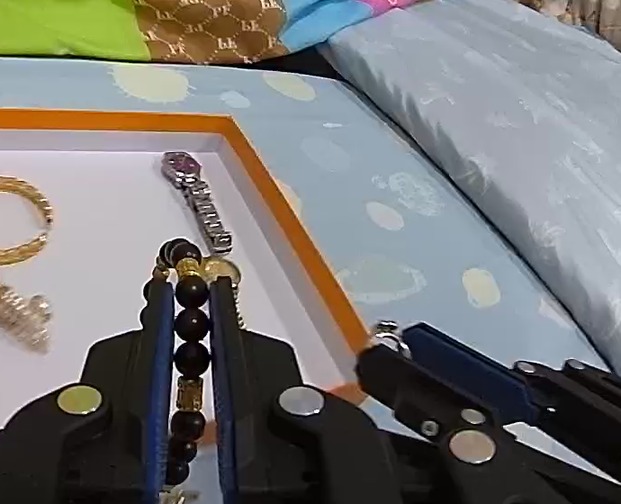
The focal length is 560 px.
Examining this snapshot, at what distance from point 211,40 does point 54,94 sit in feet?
0.651

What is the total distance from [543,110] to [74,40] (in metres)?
0.525

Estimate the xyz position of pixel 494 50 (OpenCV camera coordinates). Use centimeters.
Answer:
(26.5, -26.2, 70.4)

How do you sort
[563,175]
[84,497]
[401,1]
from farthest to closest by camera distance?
[401,1] → [563,175] → [84,497]

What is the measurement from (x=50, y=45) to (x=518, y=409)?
0.437 metres

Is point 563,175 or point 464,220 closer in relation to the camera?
point 464,220

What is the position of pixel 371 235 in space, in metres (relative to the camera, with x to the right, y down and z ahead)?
(0.042, -0.011, 0.383)

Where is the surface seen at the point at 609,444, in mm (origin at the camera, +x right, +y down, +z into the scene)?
(101, 66, 157)

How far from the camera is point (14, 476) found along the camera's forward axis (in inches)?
2.33

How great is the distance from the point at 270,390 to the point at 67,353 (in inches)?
6.86

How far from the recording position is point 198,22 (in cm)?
48.0

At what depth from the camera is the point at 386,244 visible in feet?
1.258

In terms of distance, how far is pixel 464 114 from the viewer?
51.1 cm

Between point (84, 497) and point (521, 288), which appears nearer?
point (84, 497)

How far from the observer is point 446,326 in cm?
34.9

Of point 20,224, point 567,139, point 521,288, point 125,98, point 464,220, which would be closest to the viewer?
point 20,224

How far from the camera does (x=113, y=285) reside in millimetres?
267

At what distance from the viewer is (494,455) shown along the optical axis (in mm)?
73

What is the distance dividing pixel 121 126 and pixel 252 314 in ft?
0.475

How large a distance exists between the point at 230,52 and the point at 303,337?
325 mm

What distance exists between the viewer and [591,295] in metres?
0.396

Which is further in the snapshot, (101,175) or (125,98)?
(125,98)

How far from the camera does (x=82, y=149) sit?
31.9 cm
